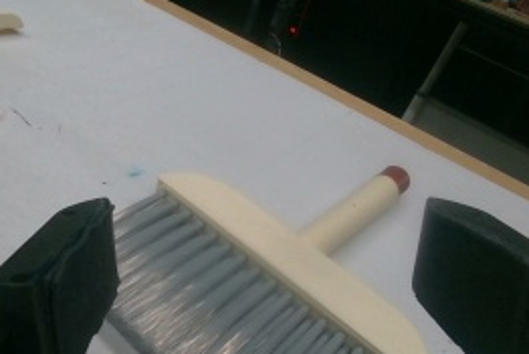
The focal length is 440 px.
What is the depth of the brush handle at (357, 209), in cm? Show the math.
Physical span: about 2.0 cm
Endpoints: (348, 197), (367, 223)
Apparent span = sqrt((367 - 348)^2 + (223 - 197)^2) = 32 px
Depth = focal length * physical span / apparent span = 440 * 2.0 / 32 = 27.5 cm
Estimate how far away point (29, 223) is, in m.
0.215
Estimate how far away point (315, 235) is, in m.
0.242
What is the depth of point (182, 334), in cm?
18.0
